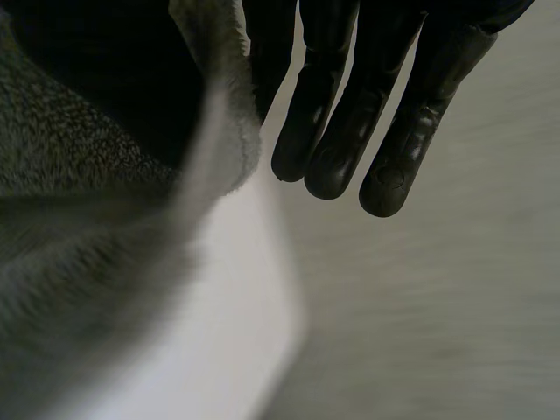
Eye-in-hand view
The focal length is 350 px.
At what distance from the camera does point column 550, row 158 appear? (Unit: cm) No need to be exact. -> approximately 49 centimetres
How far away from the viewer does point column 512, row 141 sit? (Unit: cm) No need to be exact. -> approximately 50 centimetres
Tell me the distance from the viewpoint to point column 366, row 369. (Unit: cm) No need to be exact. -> approximately 68 centimetres
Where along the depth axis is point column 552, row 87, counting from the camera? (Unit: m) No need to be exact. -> approximately 0.47 metres
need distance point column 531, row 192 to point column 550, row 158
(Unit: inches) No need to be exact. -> approximately 2 inches
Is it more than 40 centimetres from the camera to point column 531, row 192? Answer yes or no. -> yes
